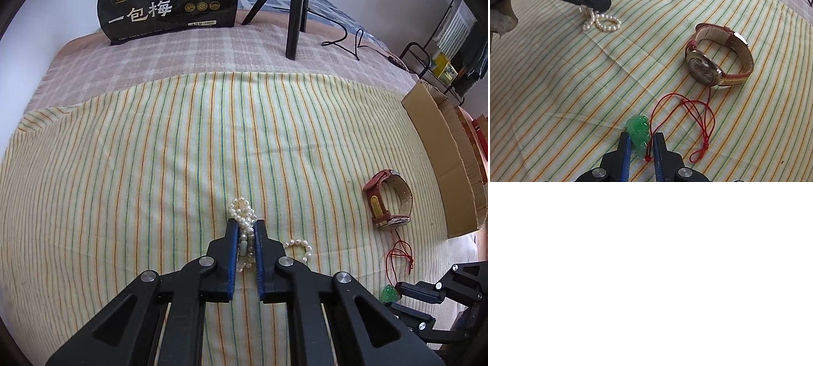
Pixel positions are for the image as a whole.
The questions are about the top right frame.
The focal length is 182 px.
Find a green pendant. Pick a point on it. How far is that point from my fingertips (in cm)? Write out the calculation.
Where the fingertips would meet: at (643, 141), depth ~ 12.9 cm
Green pendant: at (637, 132), depth ~ 11.9 cm
Forward = object depth - fingertip depth = 11.9 - 12.9 = -1.0 cm
Right of the fingertips ~ -0.4 cm
Down from the fingertips ~ -0.9 cm
Distance = sqrt(forward**2 + right**2 + down**2) = sqrt((-1.0)**2 + (-0.4)**2 + (-0.9)**2) = 1.4 cm
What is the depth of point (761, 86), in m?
0.137
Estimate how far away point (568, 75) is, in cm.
15.2
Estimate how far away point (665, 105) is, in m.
0.137
